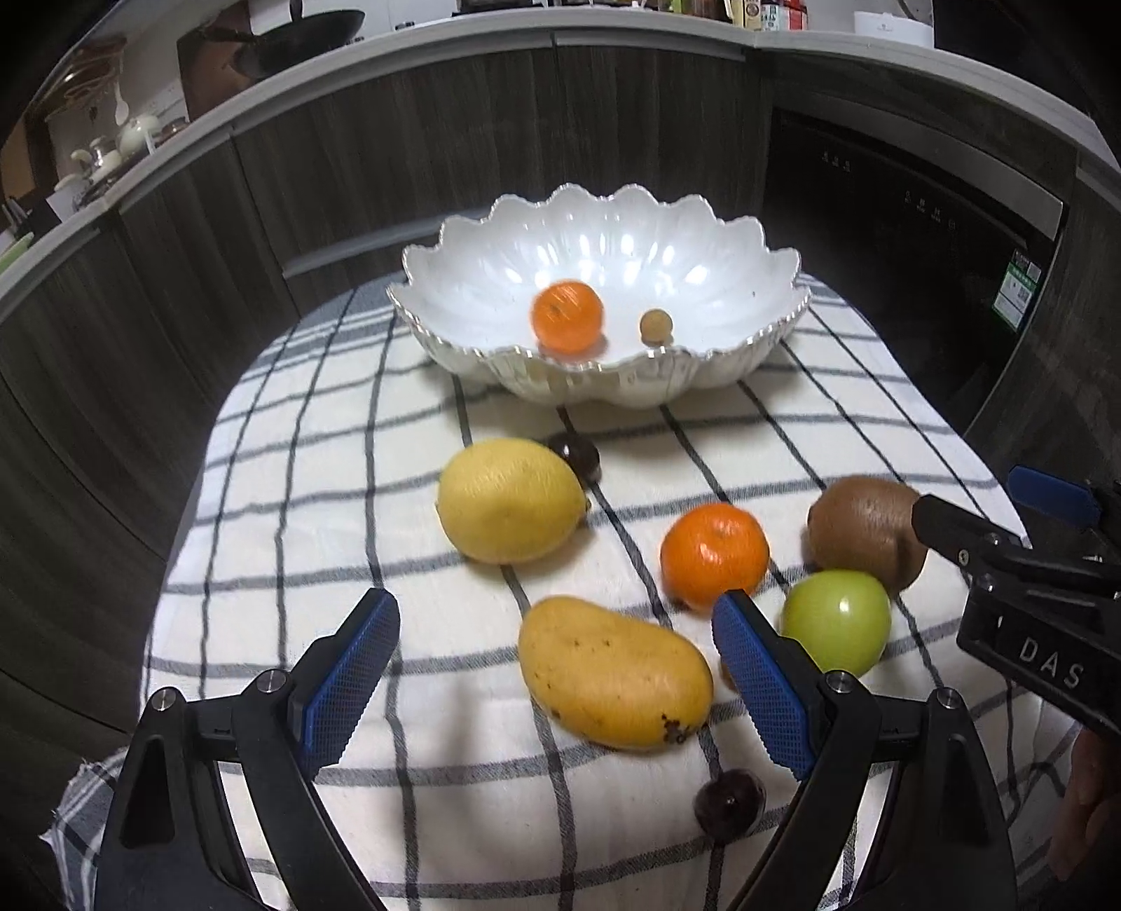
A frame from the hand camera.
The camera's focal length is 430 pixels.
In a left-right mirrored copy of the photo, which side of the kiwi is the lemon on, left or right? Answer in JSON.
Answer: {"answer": "right"}
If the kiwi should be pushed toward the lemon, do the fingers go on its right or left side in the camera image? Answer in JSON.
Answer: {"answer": "right"}
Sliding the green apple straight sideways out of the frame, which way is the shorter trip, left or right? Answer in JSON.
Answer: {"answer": "right"}
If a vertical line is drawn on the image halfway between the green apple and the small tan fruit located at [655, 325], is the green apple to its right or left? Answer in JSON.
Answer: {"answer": "right"}
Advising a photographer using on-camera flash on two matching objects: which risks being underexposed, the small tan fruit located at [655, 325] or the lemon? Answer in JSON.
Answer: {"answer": "the small tan fruit"}
